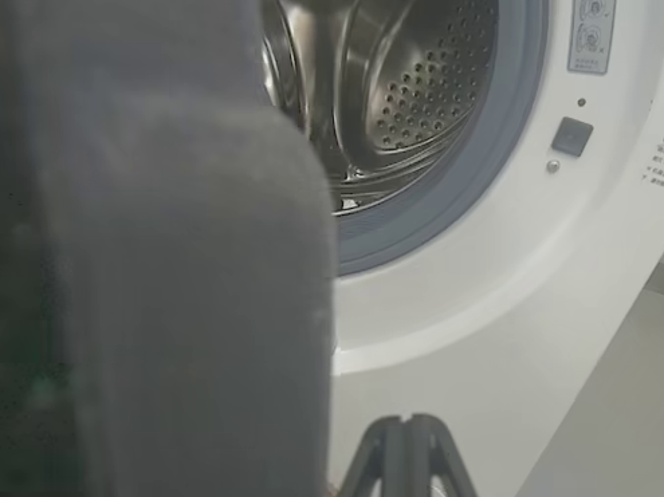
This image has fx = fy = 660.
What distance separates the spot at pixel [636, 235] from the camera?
41.4 centimeters.

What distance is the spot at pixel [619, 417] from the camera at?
95.1 centimeters.

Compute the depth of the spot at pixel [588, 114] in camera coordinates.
38.8 centimeters.

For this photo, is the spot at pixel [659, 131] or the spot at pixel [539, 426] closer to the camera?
The spot at pixel [659, 131].

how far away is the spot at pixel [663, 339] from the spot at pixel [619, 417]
32.5 centimeters.

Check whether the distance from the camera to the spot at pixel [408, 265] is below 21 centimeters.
No.

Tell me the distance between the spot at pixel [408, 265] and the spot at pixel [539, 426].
17.6 centimeters.

